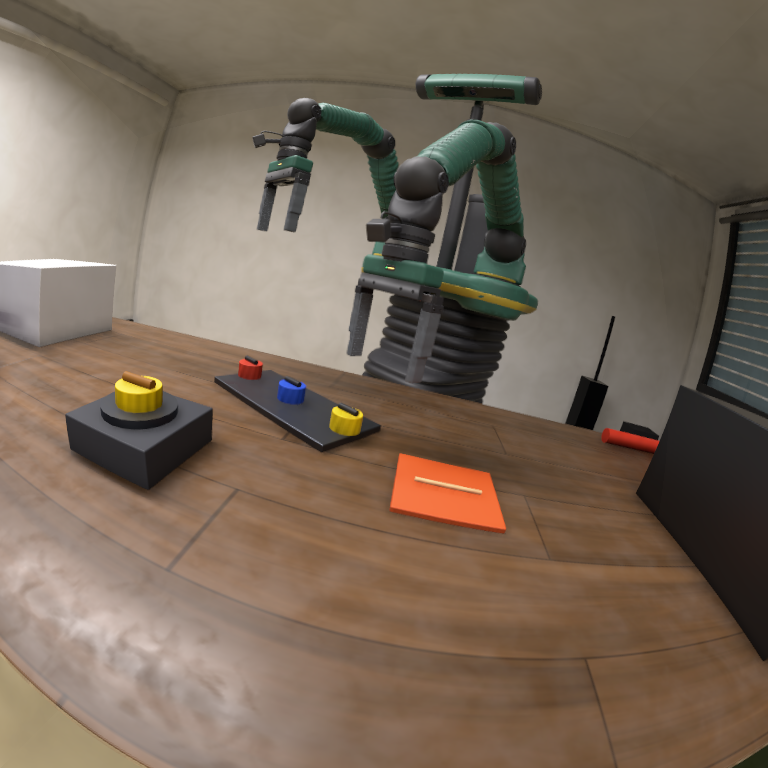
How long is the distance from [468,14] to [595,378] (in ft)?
10.614

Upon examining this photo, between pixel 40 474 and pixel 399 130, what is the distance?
142.72 inches

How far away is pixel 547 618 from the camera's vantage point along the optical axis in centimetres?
24.3

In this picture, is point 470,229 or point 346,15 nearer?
point 470,229

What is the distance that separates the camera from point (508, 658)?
0.664 feet

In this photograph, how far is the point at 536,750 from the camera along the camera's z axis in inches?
4.96

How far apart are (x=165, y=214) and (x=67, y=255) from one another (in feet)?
4.118

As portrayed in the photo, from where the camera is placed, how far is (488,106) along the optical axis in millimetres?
2672

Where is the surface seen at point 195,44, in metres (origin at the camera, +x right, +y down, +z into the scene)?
(-1.708, -3.077, 1.935)

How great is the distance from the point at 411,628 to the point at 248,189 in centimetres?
387.0

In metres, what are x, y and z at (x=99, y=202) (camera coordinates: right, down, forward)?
(-2.867, -1.829, 2.546)

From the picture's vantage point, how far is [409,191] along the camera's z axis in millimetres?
430

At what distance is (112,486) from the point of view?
0.906 feet

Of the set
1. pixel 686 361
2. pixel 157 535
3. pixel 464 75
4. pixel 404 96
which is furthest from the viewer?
pixel 686 361

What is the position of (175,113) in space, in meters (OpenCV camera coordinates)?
(-2.448, -3.176, 2.932)

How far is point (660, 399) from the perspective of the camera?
3196 millimetres

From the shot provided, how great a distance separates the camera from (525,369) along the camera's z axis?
330.8 cm

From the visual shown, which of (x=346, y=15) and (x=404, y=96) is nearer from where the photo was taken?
(x=346, y=15)

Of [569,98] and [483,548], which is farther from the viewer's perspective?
[569,98]

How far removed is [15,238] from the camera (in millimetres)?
1716

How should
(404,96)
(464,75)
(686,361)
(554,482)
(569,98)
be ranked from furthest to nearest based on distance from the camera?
(686,361) > (404,96) > (569,98) > (464,75) > (554,482)

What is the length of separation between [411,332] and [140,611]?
958 millimetres

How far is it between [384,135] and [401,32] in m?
2.208
